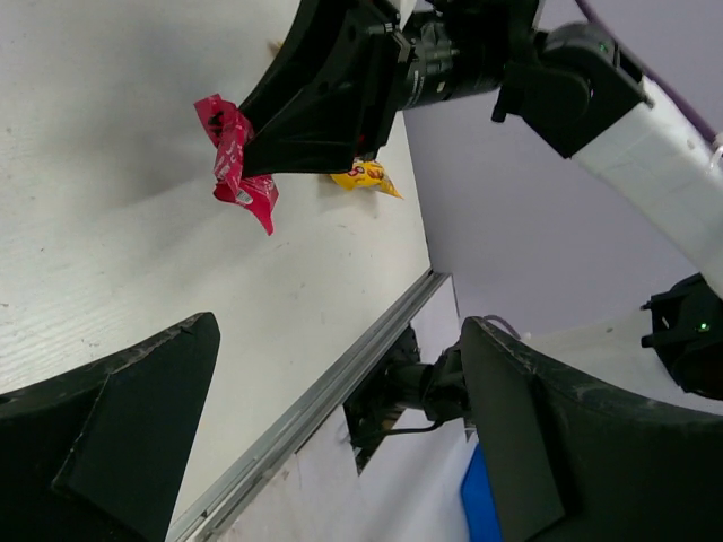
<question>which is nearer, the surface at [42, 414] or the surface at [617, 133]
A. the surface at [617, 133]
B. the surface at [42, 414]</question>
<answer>B</answer>
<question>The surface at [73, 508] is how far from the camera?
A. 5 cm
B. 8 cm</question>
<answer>B</answer>
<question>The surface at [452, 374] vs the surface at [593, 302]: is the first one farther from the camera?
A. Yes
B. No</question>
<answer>B</answer>
